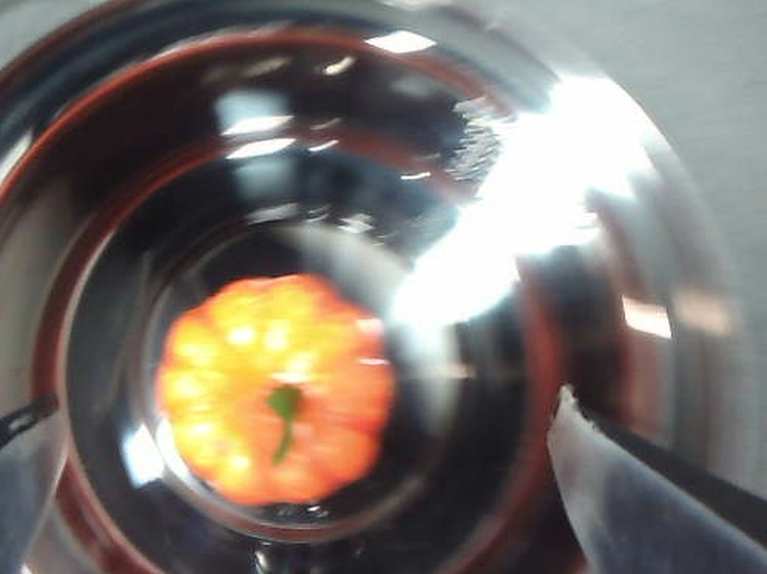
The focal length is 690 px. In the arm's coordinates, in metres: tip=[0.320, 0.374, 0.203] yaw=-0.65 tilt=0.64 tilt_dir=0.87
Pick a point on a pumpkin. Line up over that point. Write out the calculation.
Pumpkin: at (275, 389)
Where the gripper would land: (295, 434)
Error right in the image ~ -0.007 m
Error up in the image ~ 0.014 m
Image right, in the arm's axes = (cos(yaw), sin(yaw)) = (cos(-0.65), sin(-0.65)) = (0.796, -0.605)
Image up, in the arm's axes = (-sin(yaw), cos(yaw)) = (0.605, 0.796)
Move = error right * image right + error up * image up = -0.007 * (0.796, -0.605) + 0.014 * (0.605, 0.796) = (0.003, 0.015) m
Target = tip + move = (0.320, 0.374) + (0.003, 0.015) = (0.323, 0.389) m
Distance to move = sqrt(0.003**2 + 0.015**2) = 0.015 m
Lined up before the move (within 0.02 m)? 0.015 < 0.02, so yes
